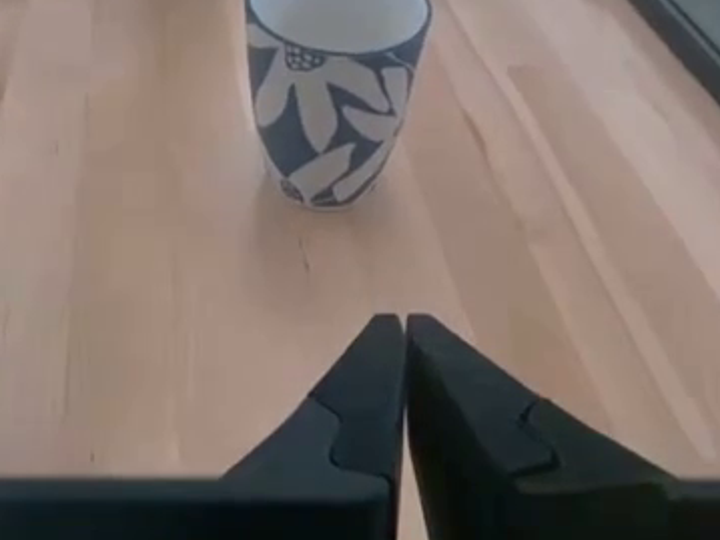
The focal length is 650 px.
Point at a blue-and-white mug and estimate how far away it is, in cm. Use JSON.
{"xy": [335, 7], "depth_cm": 32.5}
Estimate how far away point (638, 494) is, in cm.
4.2
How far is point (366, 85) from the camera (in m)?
0.28
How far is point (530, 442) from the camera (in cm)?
6.4
